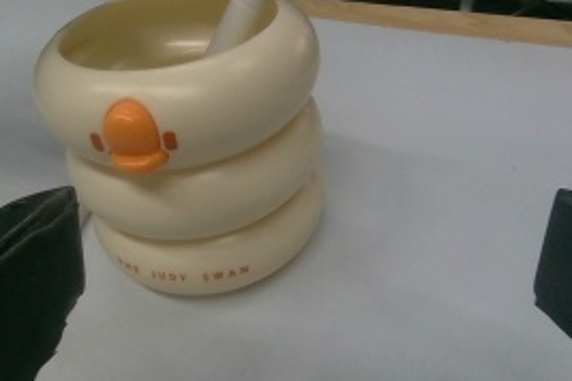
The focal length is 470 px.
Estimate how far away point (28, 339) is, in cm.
6.9
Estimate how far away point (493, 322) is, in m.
0.17
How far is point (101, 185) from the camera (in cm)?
15.9
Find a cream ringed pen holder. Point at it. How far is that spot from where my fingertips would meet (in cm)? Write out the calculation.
Where the fingertips would meet: at (297, 206), depth ≈ 11.2 cm
Cream ringed pen holder: at (187, 129), depth ≈ 13.4 cm
Ahead = object depth - fingertip depth = 13.4 - 11.2 = 2.2 cm
Right of the fingertips ≈ -3.0 cm
Down from the fingertips ≈ -2.1 cm
Distance = √(ahead² + right² + down²) = √(2.2² + (-3.0)² + (-2.1)²) = 4.3 cm
